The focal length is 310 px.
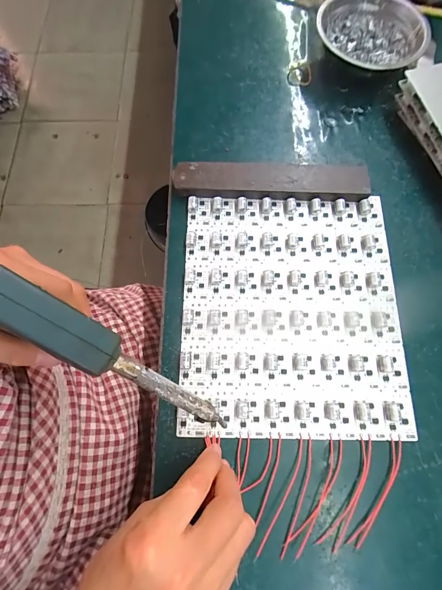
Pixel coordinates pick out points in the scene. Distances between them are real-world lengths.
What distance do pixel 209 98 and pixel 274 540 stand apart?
1.456 feet

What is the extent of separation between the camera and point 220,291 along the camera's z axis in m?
0.296

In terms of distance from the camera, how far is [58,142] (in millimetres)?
1331

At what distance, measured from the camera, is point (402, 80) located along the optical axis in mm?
336

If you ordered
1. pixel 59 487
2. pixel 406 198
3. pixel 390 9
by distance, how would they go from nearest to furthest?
pixel 59 487 → pixel 406 198 → pixel 390 9

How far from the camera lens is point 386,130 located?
13.83 inches

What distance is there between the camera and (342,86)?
0.368 metres

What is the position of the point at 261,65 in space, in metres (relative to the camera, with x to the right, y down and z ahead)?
(0.050, -0.282, 0.377)

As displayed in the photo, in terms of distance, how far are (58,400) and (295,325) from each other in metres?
0.232

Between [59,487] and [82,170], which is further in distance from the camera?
[82,170]

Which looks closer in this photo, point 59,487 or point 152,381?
point 152,381

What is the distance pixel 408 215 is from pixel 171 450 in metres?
0.327

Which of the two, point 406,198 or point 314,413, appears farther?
point 406,198

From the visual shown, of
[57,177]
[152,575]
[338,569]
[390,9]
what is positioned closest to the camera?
[152,575]

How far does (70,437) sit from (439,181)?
45.6 centimetres

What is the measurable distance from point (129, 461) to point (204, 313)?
173mm

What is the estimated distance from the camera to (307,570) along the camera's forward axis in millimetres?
232

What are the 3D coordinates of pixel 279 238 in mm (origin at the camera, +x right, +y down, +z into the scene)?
(59, -58, 312)

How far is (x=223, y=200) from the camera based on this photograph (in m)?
0.322

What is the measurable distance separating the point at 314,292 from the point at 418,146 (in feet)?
0.713

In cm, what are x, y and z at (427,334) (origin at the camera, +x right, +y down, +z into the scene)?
(19.4, 3.7, 28.7)

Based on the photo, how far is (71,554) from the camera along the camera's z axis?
266mm

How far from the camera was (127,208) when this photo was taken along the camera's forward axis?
1.126 meters
